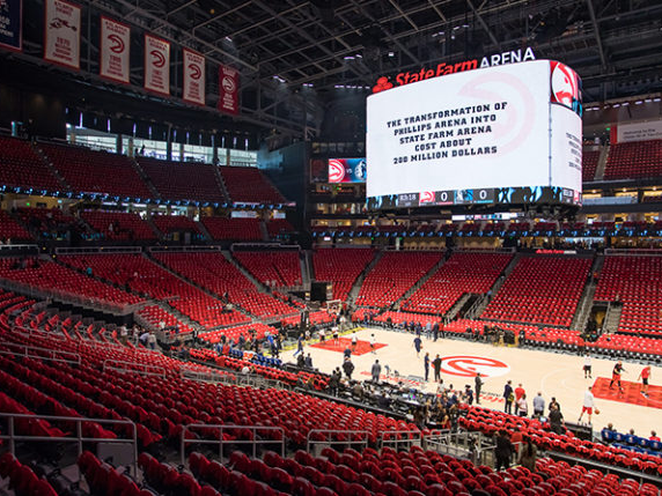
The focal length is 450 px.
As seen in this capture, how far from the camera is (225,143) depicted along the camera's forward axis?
53176 millimetres

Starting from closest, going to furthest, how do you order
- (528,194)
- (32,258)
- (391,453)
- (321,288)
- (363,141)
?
1. (391,453)
2. (528,194)
3. (32,258)
4. (321,288)
5. (363,141)

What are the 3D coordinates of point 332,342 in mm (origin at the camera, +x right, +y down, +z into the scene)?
(165, 6164, 28984)

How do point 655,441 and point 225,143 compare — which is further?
point 225,143

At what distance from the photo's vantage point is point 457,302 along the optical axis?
34401 mm

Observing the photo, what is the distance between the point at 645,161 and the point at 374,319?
88.6 ft

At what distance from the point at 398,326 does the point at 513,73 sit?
20.7 metres

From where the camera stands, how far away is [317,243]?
2001 inches

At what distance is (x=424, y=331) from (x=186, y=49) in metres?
25.3

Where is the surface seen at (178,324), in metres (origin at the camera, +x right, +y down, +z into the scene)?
(-8.88, 4.50, 26.92)

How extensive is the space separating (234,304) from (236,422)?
24.2 metres

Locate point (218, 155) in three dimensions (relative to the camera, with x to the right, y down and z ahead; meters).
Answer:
(-13.27, -10.99, 54.03)

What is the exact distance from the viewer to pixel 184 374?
16.1 m

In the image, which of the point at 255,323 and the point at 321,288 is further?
the point at 321,288

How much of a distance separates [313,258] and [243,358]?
84.4 ft

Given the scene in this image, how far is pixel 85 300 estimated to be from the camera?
80.1 ft

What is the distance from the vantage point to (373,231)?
49036 millimetres

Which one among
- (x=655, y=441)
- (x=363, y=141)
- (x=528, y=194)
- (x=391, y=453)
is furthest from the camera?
(x=363, y=141)

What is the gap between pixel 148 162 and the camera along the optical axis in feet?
151

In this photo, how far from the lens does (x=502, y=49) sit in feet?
110

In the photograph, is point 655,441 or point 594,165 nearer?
point 655,441

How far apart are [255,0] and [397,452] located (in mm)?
27448

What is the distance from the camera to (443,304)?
34.0 metres
